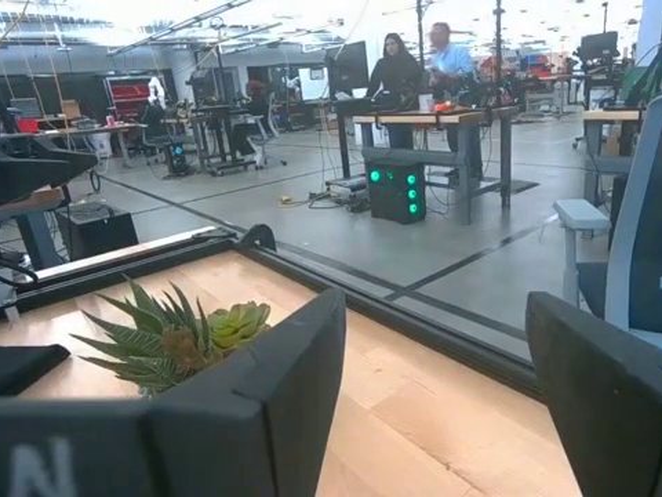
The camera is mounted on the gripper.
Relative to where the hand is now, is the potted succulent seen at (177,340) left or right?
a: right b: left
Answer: b
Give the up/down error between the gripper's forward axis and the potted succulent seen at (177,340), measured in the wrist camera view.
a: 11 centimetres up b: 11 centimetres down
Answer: b
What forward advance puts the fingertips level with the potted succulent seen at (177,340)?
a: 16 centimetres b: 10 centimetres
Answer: a
